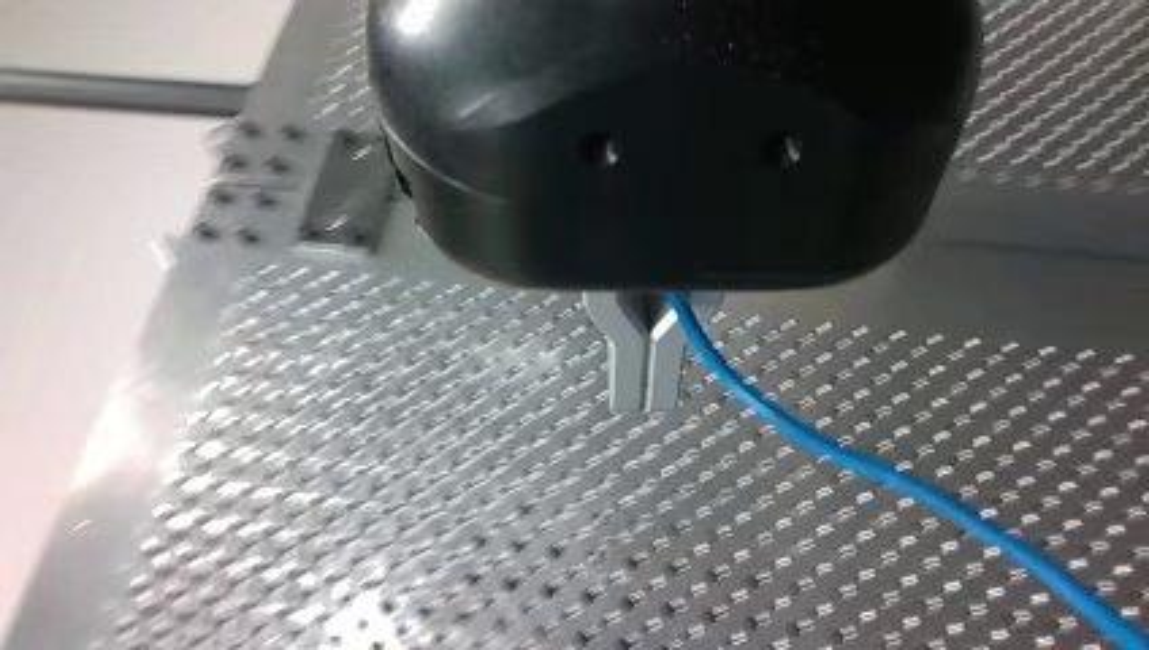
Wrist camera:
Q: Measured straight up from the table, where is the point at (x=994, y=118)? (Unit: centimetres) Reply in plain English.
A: Its height is 0.0 centimeters.
